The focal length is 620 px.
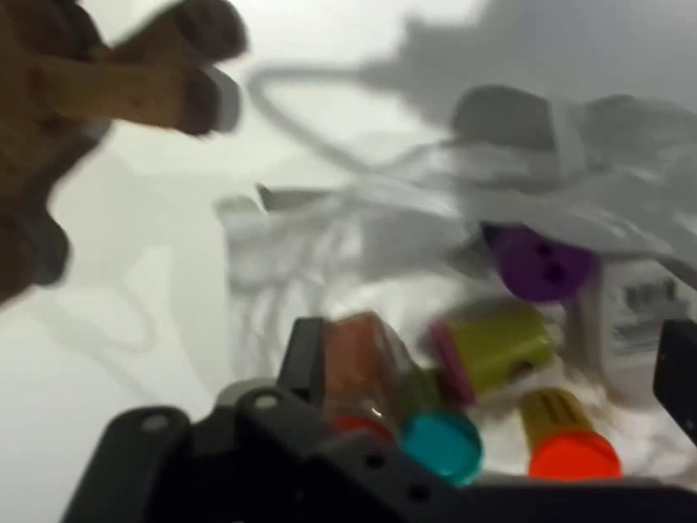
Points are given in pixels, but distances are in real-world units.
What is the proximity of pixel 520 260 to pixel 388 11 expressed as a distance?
0.441ft

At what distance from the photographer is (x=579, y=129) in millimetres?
281

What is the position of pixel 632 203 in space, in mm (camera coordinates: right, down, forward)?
(121, -25, 259)

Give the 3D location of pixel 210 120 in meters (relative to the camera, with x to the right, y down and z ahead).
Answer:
(-0.064, -0.065, 0.291)

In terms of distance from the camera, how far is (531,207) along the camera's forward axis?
0.26 metres

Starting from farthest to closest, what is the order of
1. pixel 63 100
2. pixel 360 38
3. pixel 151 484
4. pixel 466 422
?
pixel 466 422 > pixel 360 38 > pixel 63 100 > pixel 151 484

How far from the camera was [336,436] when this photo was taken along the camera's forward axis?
3.88 inches

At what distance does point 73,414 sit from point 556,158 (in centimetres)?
34.1

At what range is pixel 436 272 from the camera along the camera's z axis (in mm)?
347

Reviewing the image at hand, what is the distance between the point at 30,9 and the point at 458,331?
25.7 centimetres

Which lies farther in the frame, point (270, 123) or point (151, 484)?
point (270, 123)

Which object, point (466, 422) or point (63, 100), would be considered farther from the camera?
point (466, 422)

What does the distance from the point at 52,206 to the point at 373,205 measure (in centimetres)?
18.1

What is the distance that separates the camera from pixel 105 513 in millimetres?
89

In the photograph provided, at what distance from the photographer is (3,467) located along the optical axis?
0.44 m

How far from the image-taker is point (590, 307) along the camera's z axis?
13.78 inches

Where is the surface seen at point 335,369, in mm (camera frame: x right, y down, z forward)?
(-6, 54, 310)

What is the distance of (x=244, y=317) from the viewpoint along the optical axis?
0.36 metres

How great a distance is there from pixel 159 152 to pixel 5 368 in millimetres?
184

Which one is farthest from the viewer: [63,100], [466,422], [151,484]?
[466,422]

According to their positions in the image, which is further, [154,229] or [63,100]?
[154,229]

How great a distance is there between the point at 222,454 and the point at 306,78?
0.779 ft

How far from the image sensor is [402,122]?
32.1 centimetres
